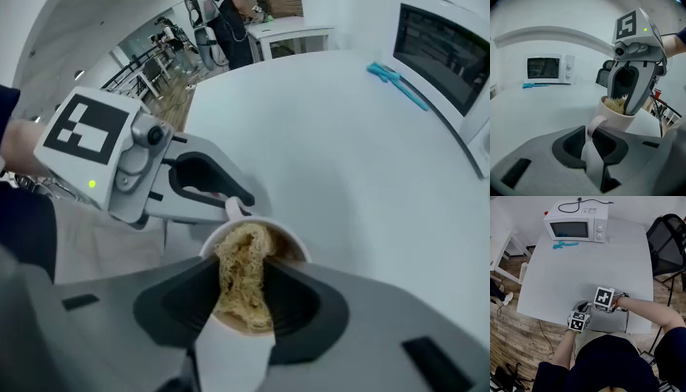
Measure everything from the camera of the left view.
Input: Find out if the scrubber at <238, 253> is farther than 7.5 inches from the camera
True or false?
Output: False.
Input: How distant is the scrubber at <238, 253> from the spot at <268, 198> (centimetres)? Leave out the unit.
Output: 11.2
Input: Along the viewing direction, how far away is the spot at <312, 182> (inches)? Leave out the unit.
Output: 7.8
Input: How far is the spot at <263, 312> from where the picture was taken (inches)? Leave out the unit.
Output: 3.9
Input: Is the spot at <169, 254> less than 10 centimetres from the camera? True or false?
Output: False.
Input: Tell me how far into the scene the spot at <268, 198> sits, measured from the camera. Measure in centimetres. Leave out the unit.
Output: 20.8
